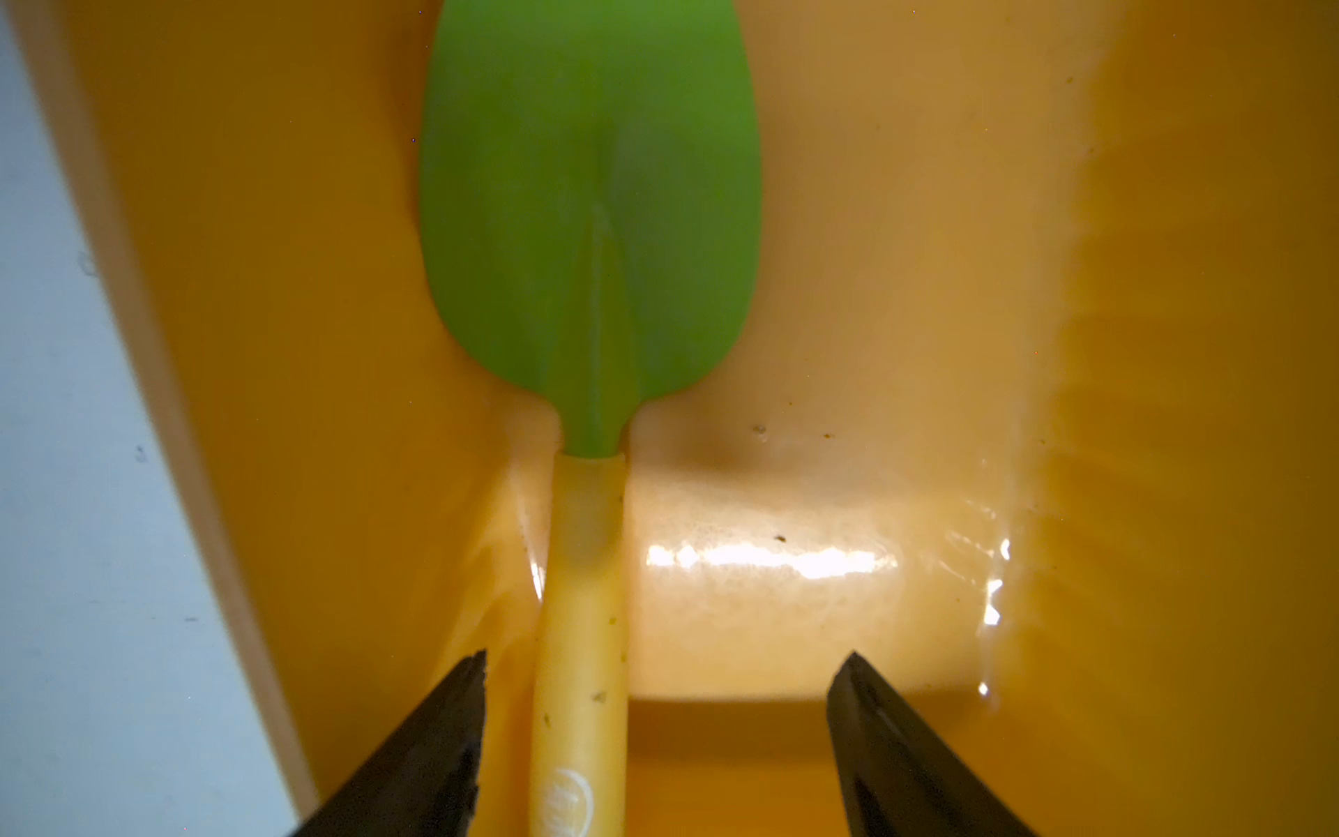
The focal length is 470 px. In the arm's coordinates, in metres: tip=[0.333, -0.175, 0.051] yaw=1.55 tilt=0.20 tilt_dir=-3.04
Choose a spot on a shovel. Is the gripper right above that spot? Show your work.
Shovel: at (589, 219)
Where the gripper would land: (665, 572)
Gap right in the picture ~ -0.014 m
Gap up in the picture ~ 0.083 m
Picture right, in the arm's axes = (cos(yaw), sin(yaw)) = (cos(1.55), sin(1.55)) = (0.021, 1.000)
Picture up, in the arm's axes = (-sin(yaw), cos(yaw)) = (-1.000, 0.021)
Move = gap right * picture right + gap up * picture up = -0.014 * (0.021, 1.000) + 0.083 * (-1.000, 0.021) = (-0.083, -0.012) m
New position = tip + move = (0.333, -0.175) + (-0.083, -0.012) = (0.250, -0.187) m
Length of the move = sqrt((-0.083)**2 + (-0.012)**2) = 0.084 m
Lined up (within 0.02 m)? 0.084 >= 0.02, so no
